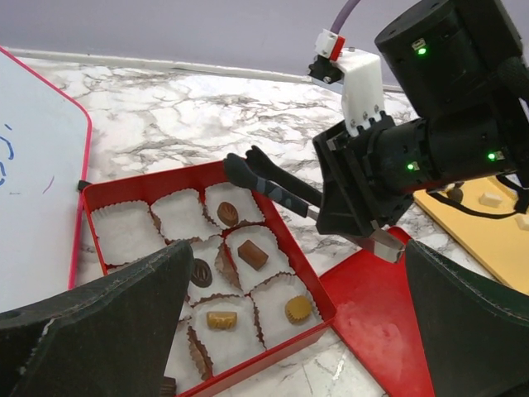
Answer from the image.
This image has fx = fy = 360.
Splitting the image with a vertical line between the chocolate at x=251, y=254 and the red lid at x=366, y=284, is the red lid at x=366, y=284 in the left or right part? Answer in JSON.
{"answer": "right"}
If someone wants to set a spoon beside the red lid at x=366, y=284 on the same side as the gripper, which side, left or right, in the camera's view should they use? Answer in JSON.
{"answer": "left"}
The red box at x=145, y=188 would end up on which side, left or right, if the picture were turned through 360°? Answer in JSON.
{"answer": "left"}
Would the red box at x=145, y=188 be right of centre in a horizontally flipped copy of this image? Answer in JSON.
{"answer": "yes"}
